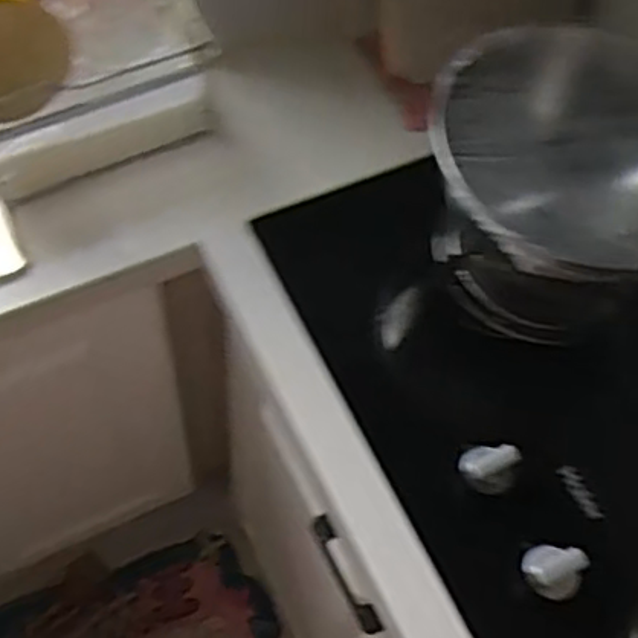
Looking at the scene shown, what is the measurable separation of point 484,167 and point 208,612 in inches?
38.52

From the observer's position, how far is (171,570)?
1.448 meters

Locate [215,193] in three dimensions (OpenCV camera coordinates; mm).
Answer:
(-105, -129, 888)

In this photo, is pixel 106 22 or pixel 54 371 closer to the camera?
pixel 106 22

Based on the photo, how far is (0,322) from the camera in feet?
2.662

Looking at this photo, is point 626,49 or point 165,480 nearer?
point 626,49

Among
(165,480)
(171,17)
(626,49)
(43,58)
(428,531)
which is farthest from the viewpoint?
(165,480)

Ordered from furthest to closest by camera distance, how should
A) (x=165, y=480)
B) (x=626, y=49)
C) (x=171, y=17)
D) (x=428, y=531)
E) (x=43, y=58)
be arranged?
(x=165, y=480), (x=428, y=531), (x=171, y=17), (x=43, y=58), (x=626, y=49)

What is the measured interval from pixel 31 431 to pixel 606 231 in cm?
68.4

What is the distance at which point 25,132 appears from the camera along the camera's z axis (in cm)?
77.7

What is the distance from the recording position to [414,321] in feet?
3.128

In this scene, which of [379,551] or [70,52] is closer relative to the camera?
[379,551]

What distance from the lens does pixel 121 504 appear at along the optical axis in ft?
4.362

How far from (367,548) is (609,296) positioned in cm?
31.6

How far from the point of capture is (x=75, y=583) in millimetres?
1414

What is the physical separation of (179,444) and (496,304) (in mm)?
604

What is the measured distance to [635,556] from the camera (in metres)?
0.808

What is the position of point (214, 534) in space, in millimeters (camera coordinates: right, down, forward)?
(-177, 365, 1485)

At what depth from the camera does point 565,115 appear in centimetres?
70.9

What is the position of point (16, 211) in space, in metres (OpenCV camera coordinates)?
(-0.288, -0.102, 0.819)

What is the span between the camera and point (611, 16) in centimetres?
92.3

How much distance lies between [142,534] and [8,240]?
0.764m

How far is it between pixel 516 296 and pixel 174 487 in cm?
75.0
